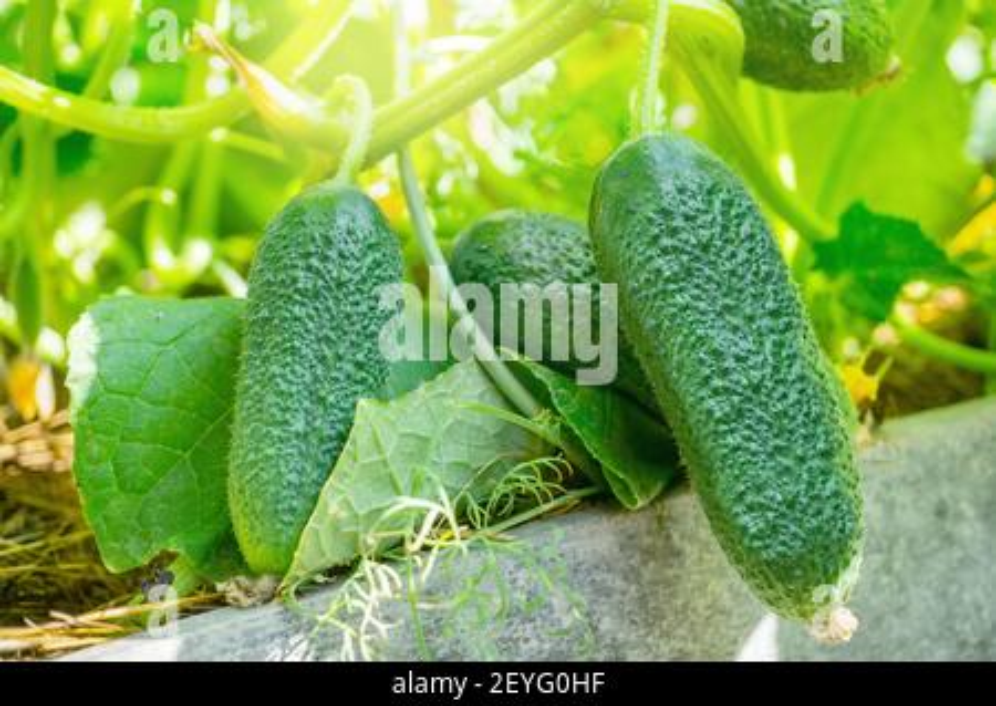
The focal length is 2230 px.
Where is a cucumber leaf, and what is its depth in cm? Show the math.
Location: (164, 426)
Edges: (125, 567), (200, 302)
Apparent size = √((200 − 125)² + (567 − 302)²) = 275 px
Real size ≈ 6.4 cm
Distance = focal length × real size / apparent size = 2230 × 6.4 / 275 = 51.9 cm
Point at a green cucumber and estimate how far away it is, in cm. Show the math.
Location: (733, 370)
Edges: (640, 140), (839, 636)
Apparent size = √((839 − 640)² + (636 − 140)²) = 534 px
Real size ≈ 11.8 cm
Distance = focal length × real size / apparent size = 2230 × 11.8 / 534 = 49.3 cm
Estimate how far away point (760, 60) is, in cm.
59.3
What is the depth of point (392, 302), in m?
0.52
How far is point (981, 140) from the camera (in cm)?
73.3
